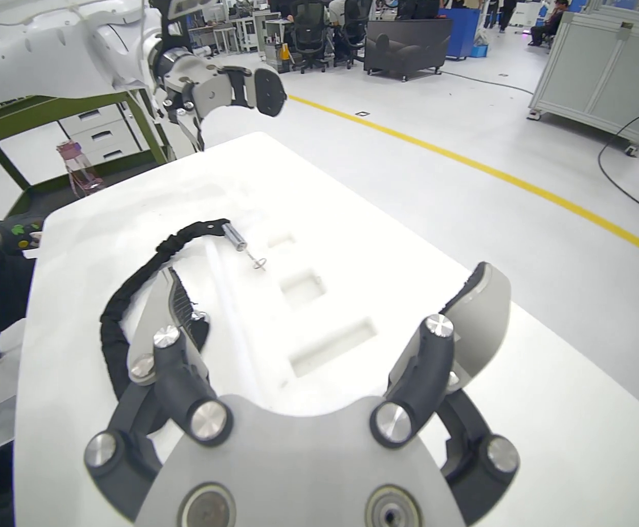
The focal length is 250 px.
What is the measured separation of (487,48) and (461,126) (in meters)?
3.54

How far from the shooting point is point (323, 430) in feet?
0.19

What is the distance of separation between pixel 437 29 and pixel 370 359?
4.13 m

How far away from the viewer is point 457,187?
4.856ft

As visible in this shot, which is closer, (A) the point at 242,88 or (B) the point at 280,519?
(B) the point at 280,519

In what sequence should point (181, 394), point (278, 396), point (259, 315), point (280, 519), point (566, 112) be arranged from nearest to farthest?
1. point (280, 519)
2. point (181, 394)
3. point (278, 396)
4. point (259, 315)
5. point (566, 112)

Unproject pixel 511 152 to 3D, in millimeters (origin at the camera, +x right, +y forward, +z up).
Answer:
(1429, 1741, 823)

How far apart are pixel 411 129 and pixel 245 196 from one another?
206.6 centimetres

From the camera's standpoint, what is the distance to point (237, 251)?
351 mm

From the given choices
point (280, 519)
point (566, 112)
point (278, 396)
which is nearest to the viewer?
point (280, 519)

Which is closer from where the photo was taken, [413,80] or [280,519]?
[280,519]

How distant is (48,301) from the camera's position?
360 millimetres

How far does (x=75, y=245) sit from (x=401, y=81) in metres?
3.74

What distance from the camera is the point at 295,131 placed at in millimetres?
2114

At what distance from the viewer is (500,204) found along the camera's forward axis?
53.68 inches

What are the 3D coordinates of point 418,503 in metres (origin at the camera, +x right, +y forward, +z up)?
(0.020, 0.047, -0.048)

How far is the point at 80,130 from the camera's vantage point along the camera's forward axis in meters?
1.28

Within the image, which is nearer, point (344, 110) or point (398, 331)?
point (398, 331)

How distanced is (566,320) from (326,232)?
1125 millimetres

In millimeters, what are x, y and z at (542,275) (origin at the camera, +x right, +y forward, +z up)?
(976, 1047, -56)

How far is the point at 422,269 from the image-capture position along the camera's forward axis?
34.6 cm

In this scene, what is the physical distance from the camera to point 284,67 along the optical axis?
3633mm

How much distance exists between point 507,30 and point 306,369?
8218 mm
